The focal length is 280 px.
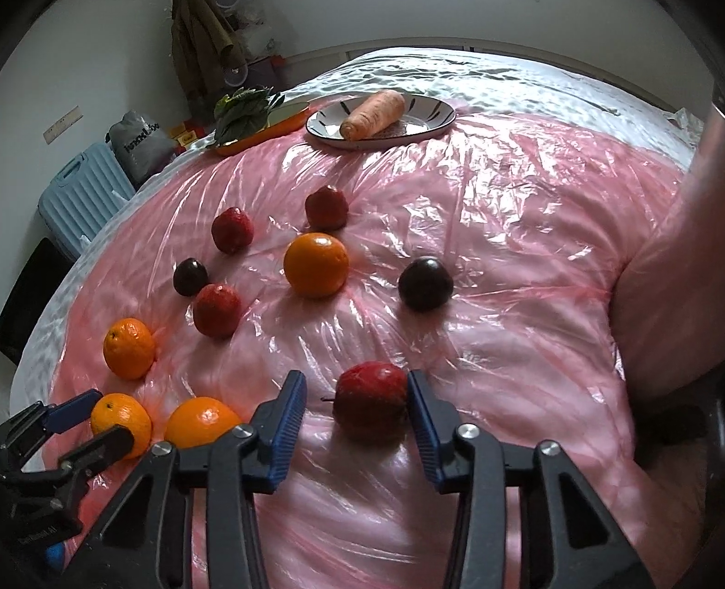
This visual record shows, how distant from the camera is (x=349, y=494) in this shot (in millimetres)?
90

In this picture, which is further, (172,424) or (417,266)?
(417,266)

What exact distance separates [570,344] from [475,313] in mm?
56

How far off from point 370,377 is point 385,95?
348 millimetres

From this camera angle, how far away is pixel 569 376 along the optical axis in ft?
0.35

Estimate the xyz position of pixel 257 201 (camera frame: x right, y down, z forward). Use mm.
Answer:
(-92, -82, 228)

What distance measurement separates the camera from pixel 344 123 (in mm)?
235

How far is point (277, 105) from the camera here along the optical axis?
368 mm

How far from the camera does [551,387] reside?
10.5 cm

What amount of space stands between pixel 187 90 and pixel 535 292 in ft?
6.33

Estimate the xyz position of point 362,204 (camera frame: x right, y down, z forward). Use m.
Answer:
(0.001, -0.066, 0.200)

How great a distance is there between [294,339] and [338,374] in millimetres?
33

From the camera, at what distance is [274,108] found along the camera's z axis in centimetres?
37.0

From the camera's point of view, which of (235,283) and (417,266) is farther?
(235,283)

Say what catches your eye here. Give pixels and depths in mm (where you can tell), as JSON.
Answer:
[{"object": "red apple", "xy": [370, 400], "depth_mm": 98}, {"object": "pale blue suitcase", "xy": [83, 197]}, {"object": "carrot", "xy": [375, 112], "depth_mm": 262}, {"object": "plate", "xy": [428, 119], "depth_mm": 332}, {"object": "tall kettle", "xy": [676, 280]}]

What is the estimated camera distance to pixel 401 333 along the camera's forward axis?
0.13 metres

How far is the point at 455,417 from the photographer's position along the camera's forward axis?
80 millimetres

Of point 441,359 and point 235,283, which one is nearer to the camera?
point 441,359
